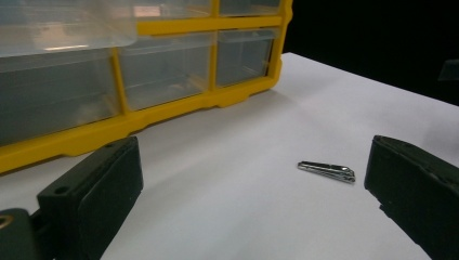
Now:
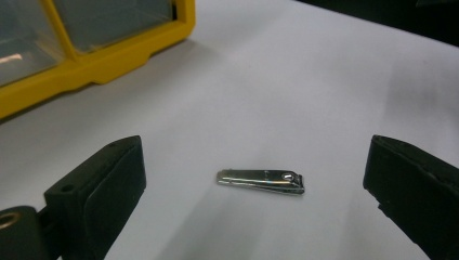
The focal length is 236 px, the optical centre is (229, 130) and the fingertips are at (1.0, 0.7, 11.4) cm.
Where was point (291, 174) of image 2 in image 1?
[347, 168]
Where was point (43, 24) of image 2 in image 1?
[199, 69]
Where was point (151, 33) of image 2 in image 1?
[251, 82]
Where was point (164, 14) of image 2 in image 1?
[260, 72]
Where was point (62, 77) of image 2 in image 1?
[205, 99]
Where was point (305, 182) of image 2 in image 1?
[355, 175]
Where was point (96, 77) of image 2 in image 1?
[220, 103]
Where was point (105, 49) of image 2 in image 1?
[227, 87]
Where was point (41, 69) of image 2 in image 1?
[192, 94]
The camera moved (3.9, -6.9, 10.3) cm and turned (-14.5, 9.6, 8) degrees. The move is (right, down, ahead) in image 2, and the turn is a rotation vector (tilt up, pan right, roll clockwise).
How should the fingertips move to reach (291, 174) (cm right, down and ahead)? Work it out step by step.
In image 1: (347, 168)
Lens distortion: small
With the camera's turn undone = (347, 168) rotated by (14.5, -9.6, -8) degrees = (301, 94)
Shift in y = 94 − 174 = -80 px
Pixels from centre = 94 − 130 = -36 px
Depth = (focal length × move down − pixels from centre × move ahead) ÷ shift = (236 × (-6.9) − (-36) × 10.3) ÷ (-80) = (-1628.4 − (-370.8)) ÷ (-80) = -1257.6 ÷ (-80) = 15.7 cm
Right of the camera = (x − centre x) × depth ÷ focal length = (291 − 229) × 15.7 ÷ 236 = 4.1 cm
Down from the camera = (y − centre y) × depth ÷ focal length = (174 − 130) × 15.7 ÷ 236 = 2.9 cm
From the fingertips = (right, down, depth) − fingertips = (4.1, 2.9, 15.7) − (1.0, 0.7, 11.4) = (3.1, 2.2, 4.3) cm
If I closed now, would that point be between the fingertips? no
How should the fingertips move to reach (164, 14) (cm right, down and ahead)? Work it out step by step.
In image 1: (260, 72)
Lens distortion: small
With the camera's turn undone = (260, 72) rotated by (14.5, -9.6, -8) degrees = (208, 2)
Shift in x = 208 − 164 = 44 px
Pixels from centre = 208 − 229 = -21 px
Depth = (focal length × move right − pixels from centre × move ahead) ÷ shift = (236 × 3.9 − (-21) × 10.3) ÷ 44 = (920.4 − (-216.3)) ÷ 44 = 1136.7 ÷ 44 = 25.8 cm
Right of the camera ≈ -7.3 cm
Down from the camera ≈ -12.8 cm
From the fingertips = (right, down, depth) − fingertips = (-7.3, -12.8, 25.8) − (1.0, 0.7, 11.4) = (-8.3, -13.5, 14.4) cm
If I closed now, would that point be between the fingertips? no
